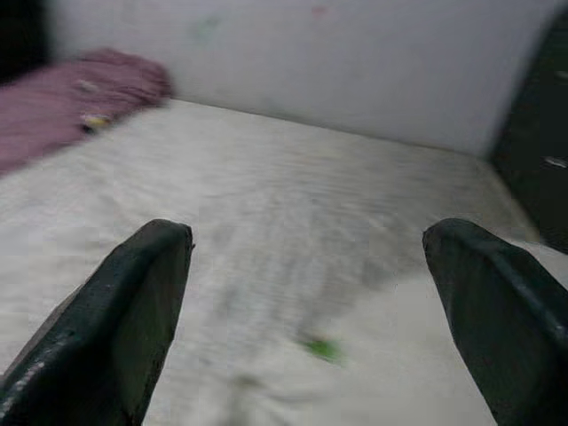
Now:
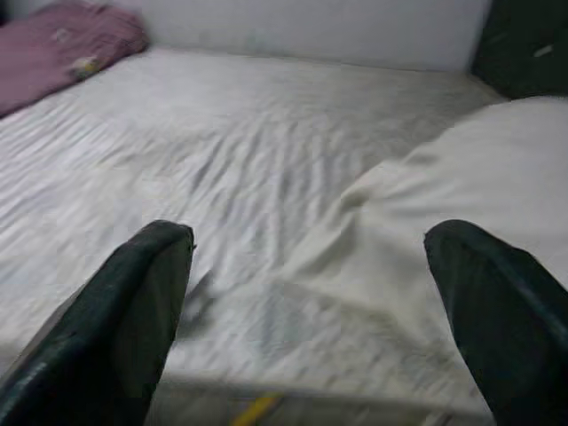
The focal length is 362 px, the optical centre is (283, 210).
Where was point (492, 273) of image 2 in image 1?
on the gripper
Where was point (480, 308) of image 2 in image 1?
on the gripper
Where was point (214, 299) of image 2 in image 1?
out of view
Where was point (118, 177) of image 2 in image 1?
[64, 272]
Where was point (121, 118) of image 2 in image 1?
[102, 191]
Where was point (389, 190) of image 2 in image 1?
[277, 389]
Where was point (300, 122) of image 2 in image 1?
[278, 214]
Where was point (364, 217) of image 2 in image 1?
[251, 410]
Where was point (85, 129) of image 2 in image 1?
[62, 202]
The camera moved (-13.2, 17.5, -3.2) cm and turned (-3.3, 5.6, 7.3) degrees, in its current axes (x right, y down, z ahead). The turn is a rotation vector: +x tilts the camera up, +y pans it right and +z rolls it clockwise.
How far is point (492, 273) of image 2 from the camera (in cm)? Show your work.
Match in image 1: it moves with the camera, so can't triangulate
Estimated depth ≈ 7.4 cm
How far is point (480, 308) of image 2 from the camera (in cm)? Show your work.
Match in image 1: it moves with the camera, so can't triangulate
Estimated depth ≈ 7.9 cm
